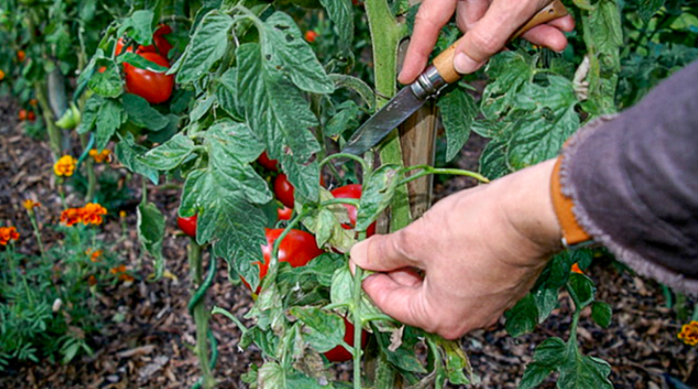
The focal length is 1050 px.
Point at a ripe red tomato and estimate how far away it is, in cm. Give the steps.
Pixel: (287, 251)
Opposite edges: (240, 277), (314, 238)
Size in pixels = sqrt((314 - 240)^2 + (277 - 238)^2) = 84 px
Real size ≈ 7.7 cm
Depth = focal length * real size / size in pixels = 1050 * 7.7 / 84 = 96.2 cm
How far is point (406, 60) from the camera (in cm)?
88.5
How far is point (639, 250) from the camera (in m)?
0.70
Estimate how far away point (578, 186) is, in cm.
69.9
